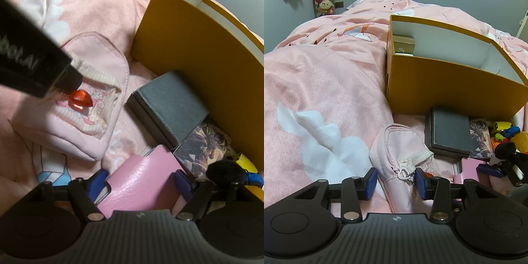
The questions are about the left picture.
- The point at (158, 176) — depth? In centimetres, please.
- About 14 cm.
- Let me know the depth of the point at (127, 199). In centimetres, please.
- It's 13 cm away.
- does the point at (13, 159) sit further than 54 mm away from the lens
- yes
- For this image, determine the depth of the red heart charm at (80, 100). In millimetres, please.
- Approximately 106 mm.
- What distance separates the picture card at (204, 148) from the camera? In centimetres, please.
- 17 cm or so.
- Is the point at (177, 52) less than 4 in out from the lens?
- no
